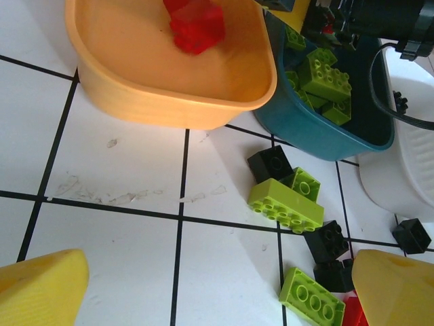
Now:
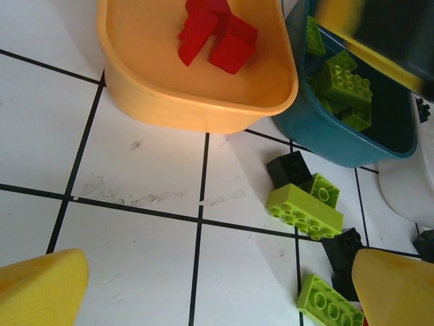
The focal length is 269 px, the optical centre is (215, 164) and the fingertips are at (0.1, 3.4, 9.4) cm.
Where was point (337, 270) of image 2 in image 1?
[319, 262]
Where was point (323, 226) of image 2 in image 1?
[304, 219]
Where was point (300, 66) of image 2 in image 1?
[278, 61]
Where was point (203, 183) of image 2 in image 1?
[184, 179]
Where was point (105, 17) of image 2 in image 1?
[73, 10]
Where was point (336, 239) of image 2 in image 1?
[317, 232]
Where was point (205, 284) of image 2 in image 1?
[186, 282]
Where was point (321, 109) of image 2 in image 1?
[301, 103]
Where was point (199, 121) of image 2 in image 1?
[178, 117]
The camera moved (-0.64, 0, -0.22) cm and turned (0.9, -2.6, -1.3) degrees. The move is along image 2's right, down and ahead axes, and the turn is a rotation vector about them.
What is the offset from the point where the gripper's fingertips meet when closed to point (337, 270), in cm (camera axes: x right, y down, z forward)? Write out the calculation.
Same point in image 1: (319, 262)
Lens distortion: small
Without the rotation = (319, 262) rotated by (-0.9, 2.6, 1.3) degrees = (332, 271)
Disparity in x = 332 - 337 = -5 px, too small to triangulate
Depth ≈ 25.5 cm
Right of the camera = (x - centre x) × depth / focal length = (337 - 215) × 25.5 / 269 = 11.6 cm
Down from the camera = (y - centre y) × depth / focal length = (270 - 164) × 25.5 / 269 = 10.0 cm
Offset = (right, down, depth) - fingertips = (11.6, 10.0, 25.5) - (0.1, 3.4, 9.4) = (11.5, 6.6, 16.1) cm
Is that point where the fingertips would close? no
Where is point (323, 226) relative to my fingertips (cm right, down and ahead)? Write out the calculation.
Same point in image 1: (304, 219)
Lens distortion: small
Without the rotation = (304, 219) rotated by (-0.9, 2.6, 1.3) degrees = (317, 227)
Disparity in x = 317 - 323 = -6 px, too small to triangulate
Depth ≈ 23.8 cm
Right of the camera = (x - centre x) × depth / focal length = (323 - 215) × 23.8 / 269 = 9.6 cm
Down from the camera = (y - centre y) × depth / focal length = (226 - 164) × 23.8 / 269 = 5.5 cm
Offset = (right, down, depth) - fingertips = (9.6, 5.5, 23.8) - (0.1, 3.4, 9.4) = (9.5, 2.1, 14.4) cm
Is that point where the fingertips would close? no
